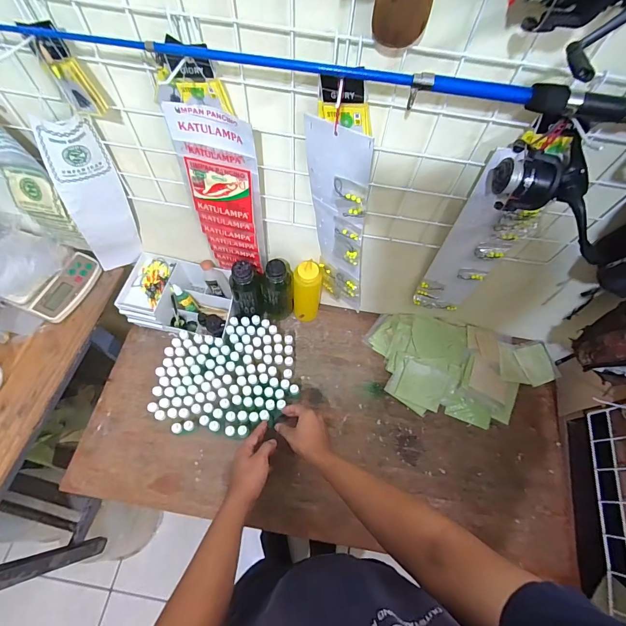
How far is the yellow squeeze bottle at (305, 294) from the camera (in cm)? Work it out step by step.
Endpoints: (307, 260), (307, 322)
Physical size: about 14.0 cm
Size in pixels = 322 - 260 = 62 px
Focal length: about 340 px
Distance from the camera = focal length * physical size / size in pixels = 340 * 14.0 / 62 = 76.8 cm
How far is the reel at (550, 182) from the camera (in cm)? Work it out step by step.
Endpoints: (553, 118), (597, 264)
Physical size: about 17.3 cm
Size in pixels = sqrt((597 - 553)^2 + (264 - 118)^2) = 152 px
Distance from the camera = focal length * physical size / size in pixels = 340 * 17.3 / 152 = 38.7 cm
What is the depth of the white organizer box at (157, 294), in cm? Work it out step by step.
Endpoints: (121, 289), (234, 314)
Physical size: about 26.9 cm
Size in pixels = sqrt((234 - 121)^2 + (314 - 289)^2) = 116 px
Distance from the camera = focal length * physical size / size in pixels = 340 * 26.9 / 116 = 78.8 cm
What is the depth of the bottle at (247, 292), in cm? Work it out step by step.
Endpoints: (243, 260), (249, 317)
Physical size: about 12.6 cm
Size in pixels = sqrt((249 - 243)^2 + (317 - 260)^2) = 57 px
Distance from the camera = focal length * physical size / size in pixels = 340 * 12.6 / 57 = 75.2 cm
